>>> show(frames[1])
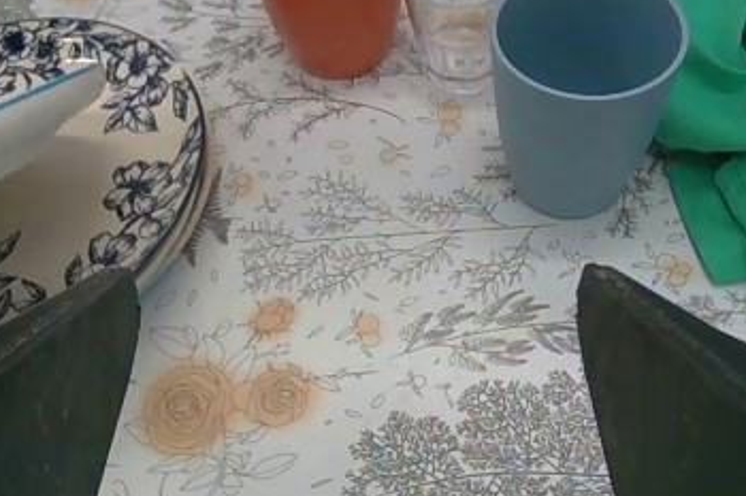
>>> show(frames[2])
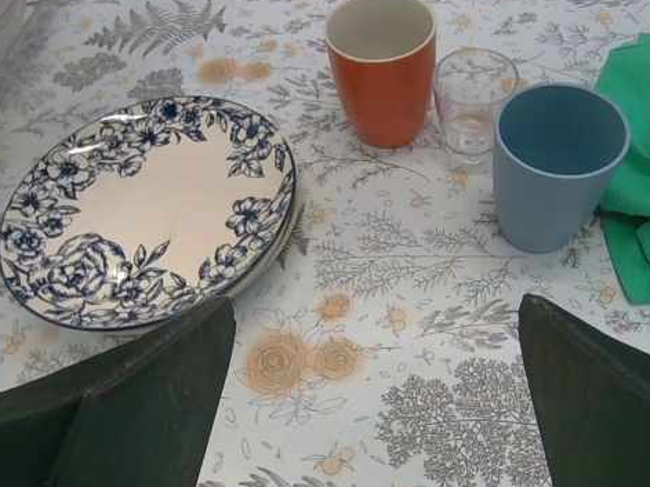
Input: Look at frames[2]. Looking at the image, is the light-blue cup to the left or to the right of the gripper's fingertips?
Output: Right
